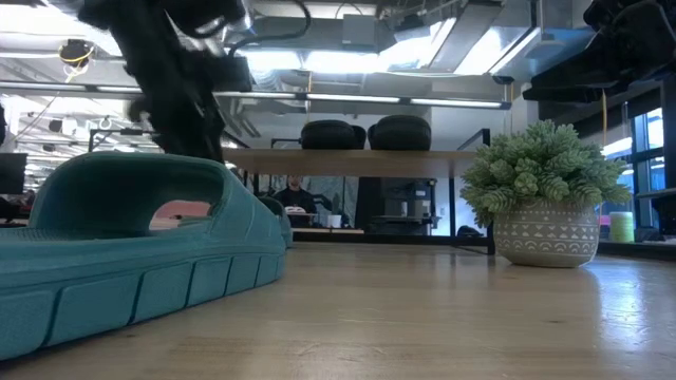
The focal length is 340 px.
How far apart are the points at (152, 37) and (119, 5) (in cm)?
3.7
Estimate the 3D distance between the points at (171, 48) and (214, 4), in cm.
6.0
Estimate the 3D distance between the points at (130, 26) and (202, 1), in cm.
7.2
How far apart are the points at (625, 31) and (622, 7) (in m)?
0.026
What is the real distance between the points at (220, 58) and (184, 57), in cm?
3.4
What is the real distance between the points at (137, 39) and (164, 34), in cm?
2.5
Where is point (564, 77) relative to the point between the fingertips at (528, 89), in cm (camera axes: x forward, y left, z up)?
-4.5, -1.5, 0.0
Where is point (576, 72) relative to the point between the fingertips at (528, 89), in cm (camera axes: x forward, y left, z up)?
-5.1, -2.4, 0.4
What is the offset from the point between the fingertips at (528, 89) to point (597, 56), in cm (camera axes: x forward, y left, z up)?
-5.7, -4.2, 1.8
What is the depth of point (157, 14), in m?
0.340
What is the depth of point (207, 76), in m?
0.348
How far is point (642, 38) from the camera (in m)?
0.315
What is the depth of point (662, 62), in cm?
31.3
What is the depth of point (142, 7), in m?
0.330
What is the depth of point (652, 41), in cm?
31.2
